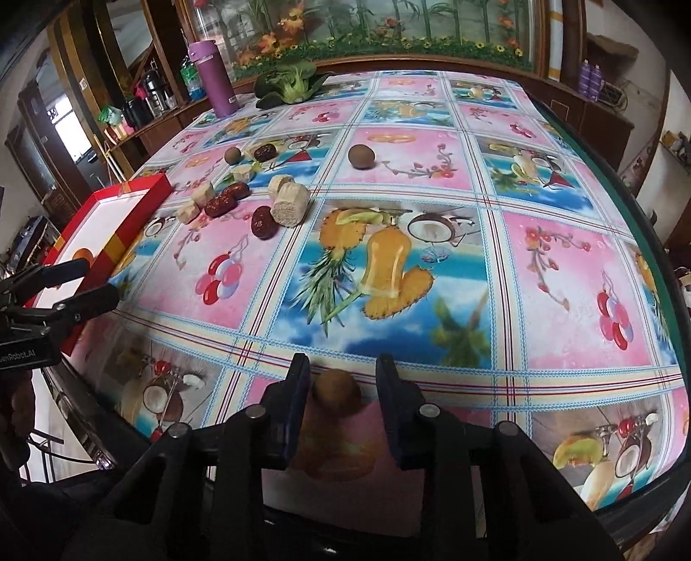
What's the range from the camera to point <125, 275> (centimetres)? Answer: Somewhere near 21 centimetres.
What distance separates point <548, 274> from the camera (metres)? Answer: Around 0.14 metres.
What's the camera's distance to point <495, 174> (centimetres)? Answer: Somewhere near 20 centimetres.
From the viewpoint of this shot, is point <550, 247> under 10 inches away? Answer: yes
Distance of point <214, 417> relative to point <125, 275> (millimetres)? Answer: That's roughly 200 millimetres.
